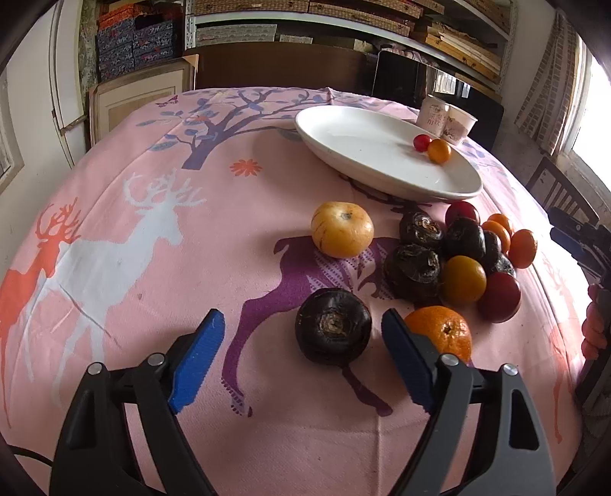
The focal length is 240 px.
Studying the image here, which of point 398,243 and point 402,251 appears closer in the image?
point 402,251

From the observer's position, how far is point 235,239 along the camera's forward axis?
0.544 feet

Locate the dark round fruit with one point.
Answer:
(333, 331)

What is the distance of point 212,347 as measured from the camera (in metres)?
0.096

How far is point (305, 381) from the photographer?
0.110m

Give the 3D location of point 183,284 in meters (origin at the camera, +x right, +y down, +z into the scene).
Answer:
(-0.076, 0.021, 0.137)

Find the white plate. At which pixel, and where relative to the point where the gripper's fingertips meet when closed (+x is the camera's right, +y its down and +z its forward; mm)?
(363, 152), offset (77, -160, 141)

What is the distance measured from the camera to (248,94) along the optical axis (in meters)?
0.423

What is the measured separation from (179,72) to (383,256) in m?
1.186

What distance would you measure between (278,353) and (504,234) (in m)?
0.234

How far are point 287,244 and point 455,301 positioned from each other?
130mm

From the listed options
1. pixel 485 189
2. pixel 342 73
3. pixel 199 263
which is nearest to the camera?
pixel 199 263

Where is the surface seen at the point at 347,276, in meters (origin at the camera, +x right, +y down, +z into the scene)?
(0.031, 0.017, 0.158)

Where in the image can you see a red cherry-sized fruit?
(421, 142)

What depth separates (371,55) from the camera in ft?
2.673

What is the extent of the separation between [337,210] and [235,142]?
0.188 metres

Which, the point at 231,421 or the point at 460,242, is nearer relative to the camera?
the point at 231,421

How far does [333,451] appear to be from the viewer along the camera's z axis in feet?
0.279

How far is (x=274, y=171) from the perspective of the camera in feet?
0.743

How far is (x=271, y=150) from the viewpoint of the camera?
0.254m

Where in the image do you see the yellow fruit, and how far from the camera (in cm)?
(341,228), 14.5 cm
